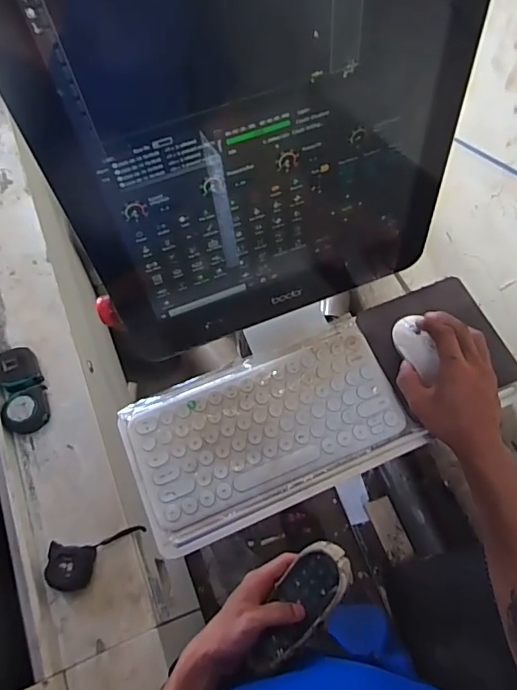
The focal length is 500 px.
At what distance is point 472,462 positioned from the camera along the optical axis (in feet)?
1.639

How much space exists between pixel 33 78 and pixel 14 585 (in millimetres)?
808

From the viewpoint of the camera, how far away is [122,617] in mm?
770

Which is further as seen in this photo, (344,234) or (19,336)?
(19,336)

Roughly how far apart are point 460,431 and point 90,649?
2.108 feet

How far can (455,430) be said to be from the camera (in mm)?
508

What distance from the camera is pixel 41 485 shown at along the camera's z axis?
0.852 metres

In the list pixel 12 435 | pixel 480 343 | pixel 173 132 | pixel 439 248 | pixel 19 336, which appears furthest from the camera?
pixel 439 248

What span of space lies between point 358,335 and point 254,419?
16.0cm

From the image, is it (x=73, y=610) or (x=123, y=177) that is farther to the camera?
(x=73, y=610)

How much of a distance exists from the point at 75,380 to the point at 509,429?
0.924 meters

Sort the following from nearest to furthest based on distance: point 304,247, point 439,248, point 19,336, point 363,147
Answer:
point 363,147
point 304,247
point 19,336
point 439,248

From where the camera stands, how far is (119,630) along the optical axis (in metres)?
0.762

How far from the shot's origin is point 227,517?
51.7 centimetres

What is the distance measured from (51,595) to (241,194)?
72.3 cm

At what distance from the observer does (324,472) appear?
532 mm

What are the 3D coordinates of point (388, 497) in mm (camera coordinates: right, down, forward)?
(409, 480, 1563)

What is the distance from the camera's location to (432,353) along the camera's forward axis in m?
0.553

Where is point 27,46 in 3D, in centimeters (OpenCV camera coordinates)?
(-12.4, -16.1, 26.8)

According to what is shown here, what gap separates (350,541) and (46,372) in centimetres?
108.1

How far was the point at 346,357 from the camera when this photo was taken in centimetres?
57.0

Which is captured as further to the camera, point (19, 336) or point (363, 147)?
point (19, 336)

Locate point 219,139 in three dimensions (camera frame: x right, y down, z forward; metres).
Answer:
(-0.028, -0.146, 0.353)
